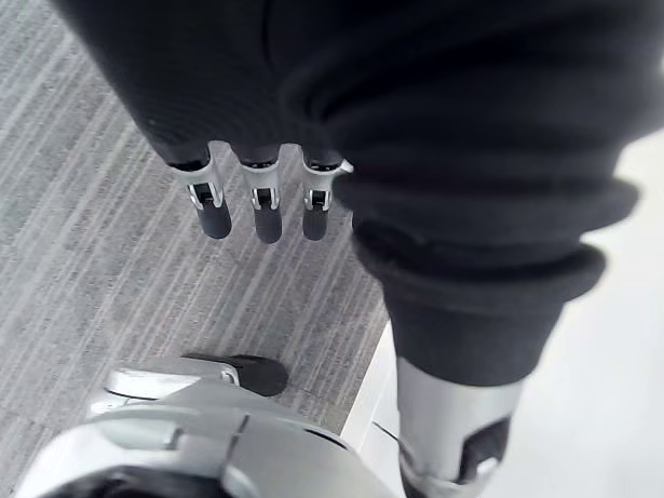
<question>what is distance between the spot at pixel [379, 404] and the spot at pixel [154, 173]
Use inches.</question>
<answer>20.8 inches</answer>
<question>What is the range offset of the grey striped floor located at [81, 263] behind the spot at pixel [429, 204]? Use inches.</question>
<answer>18.0 inches</answer>
<question>Estimate how far from the lens the spot at pixel [90, 108] is. Use inches.</question>
<answer>21.7 inches</answer>
<question>How far away does the spot at pixel [379, 404] sit from the point where this was shot? Use inches.</question>
<answer>20.0 inches</answer>
<question>Which one is more in the foreground, the spot at pixel [18, 403] or the spot at pixel [425, 171]?</question>
<answer>the spot at pixel [425, 171]</answer>
<question>How far is the grey striped floor located at [81, 263] to the spot at pixel [425, 171]? Use inches.</question>
<answer>24.3 inches</answer>
<question>What's the camera depth reading for the spot at pixel [154, 173]? Use inches.</question>
<answer>22.0 inches</answer>
